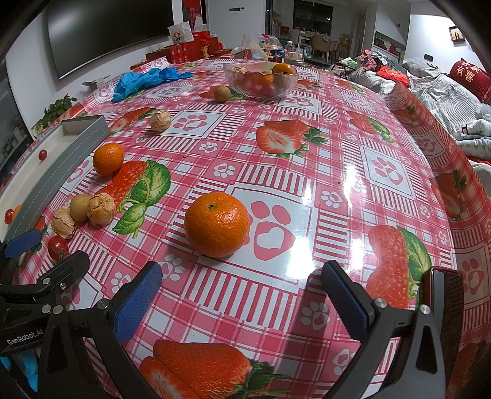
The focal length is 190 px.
The physical width of the large dimpled orange mandarin comes out to 3.8 cm.
The Euclidean distance from the brown round fruit at column 222, row 94 to the large dimpled orange mandarin at column 217, row 229 measures 23.3 cm.
